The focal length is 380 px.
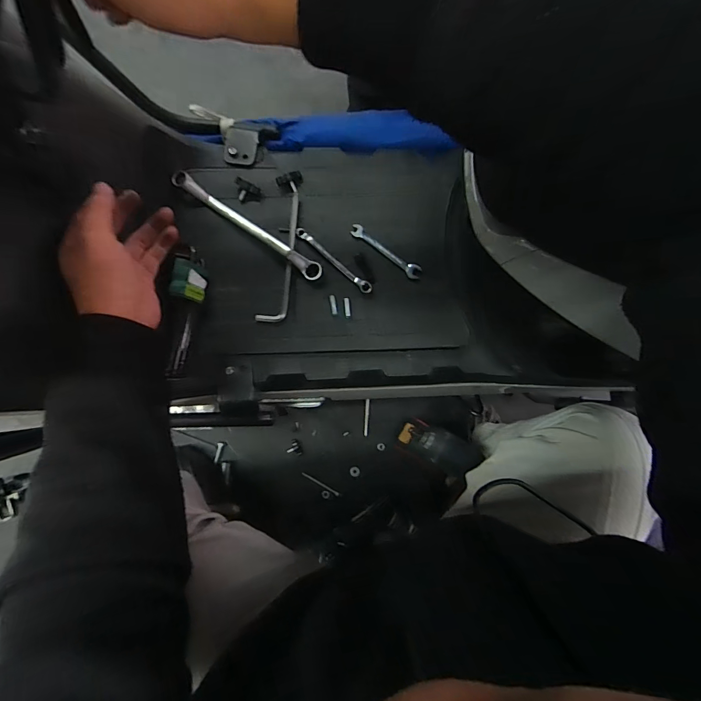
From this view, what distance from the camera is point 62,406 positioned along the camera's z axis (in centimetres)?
30.9

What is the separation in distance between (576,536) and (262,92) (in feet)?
3.577

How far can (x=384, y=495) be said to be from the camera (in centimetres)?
86.0

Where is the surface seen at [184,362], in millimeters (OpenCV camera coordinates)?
(-230, 16, 531)

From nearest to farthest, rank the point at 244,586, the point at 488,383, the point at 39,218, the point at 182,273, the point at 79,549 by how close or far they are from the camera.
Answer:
the point at 79,549 < the point at 39,218 < the point at 244,586 < the point at 182,273 < the point at 488,383

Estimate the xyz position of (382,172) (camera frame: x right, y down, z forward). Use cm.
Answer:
(5.1, -27.8, 60.1)

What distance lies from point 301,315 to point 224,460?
1.531 feet

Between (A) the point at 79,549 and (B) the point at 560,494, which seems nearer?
(A) the point at 79,549

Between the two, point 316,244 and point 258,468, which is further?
point 258,468

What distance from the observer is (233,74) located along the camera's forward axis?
925mm

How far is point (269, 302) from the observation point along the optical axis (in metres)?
0.553

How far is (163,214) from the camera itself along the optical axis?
413 millimetres

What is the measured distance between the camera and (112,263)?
33.4 centimetres

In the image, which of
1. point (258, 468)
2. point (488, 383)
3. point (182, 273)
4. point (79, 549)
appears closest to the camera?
point (79, 549)

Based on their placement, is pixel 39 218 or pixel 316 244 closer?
pixel 39 218

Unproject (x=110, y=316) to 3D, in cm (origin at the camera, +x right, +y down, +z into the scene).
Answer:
(-21.1, -3.0, 33.8)

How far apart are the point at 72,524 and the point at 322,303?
37.2cm

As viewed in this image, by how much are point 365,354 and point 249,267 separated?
213 millimetres

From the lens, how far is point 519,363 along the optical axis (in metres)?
0.525

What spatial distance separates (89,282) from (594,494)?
1.735ft

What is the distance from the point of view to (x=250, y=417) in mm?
564

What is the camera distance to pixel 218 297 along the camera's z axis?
1.808ft

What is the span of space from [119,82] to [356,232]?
0.407m
